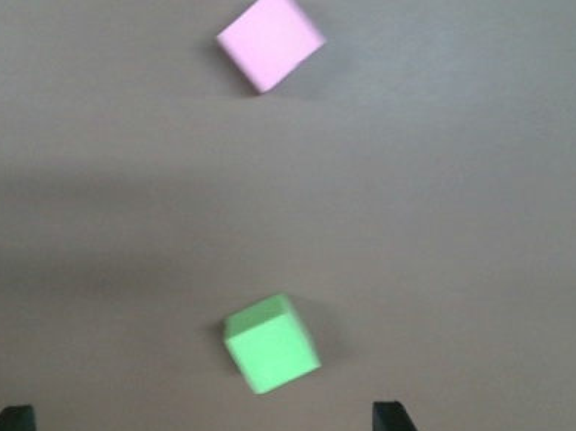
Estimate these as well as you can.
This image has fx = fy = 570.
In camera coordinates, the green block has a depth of 50 cm.
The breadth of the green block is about 7 cm.
